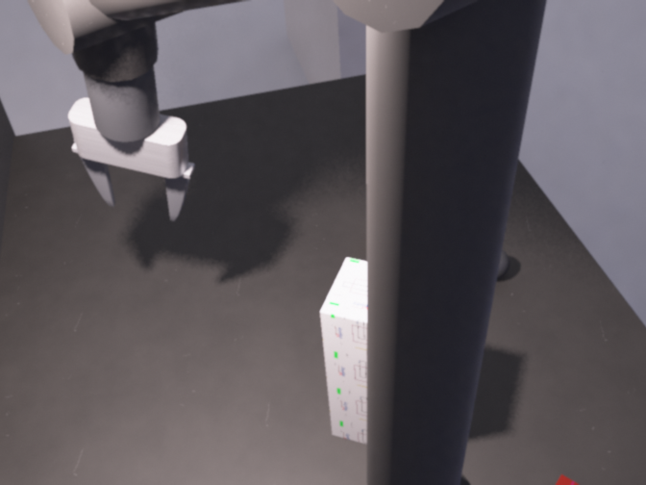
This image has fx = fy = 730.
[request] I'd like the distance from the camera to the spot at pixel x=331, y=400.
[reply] ~28.3 inches.
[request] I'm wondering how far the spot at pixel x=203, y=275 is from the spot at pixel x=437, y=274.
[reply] ~26.0 inches.
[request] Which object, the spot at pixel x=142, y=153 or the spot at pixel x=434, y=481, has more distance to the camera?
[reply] The spot at pixel x=142, y=153.
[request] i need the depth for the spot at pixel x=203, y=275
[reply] ~37.3 inches.
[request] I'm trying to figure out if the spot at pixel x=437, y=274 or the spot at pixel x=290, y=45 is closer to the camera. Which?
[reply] The spot at pixel x=437, y=274.
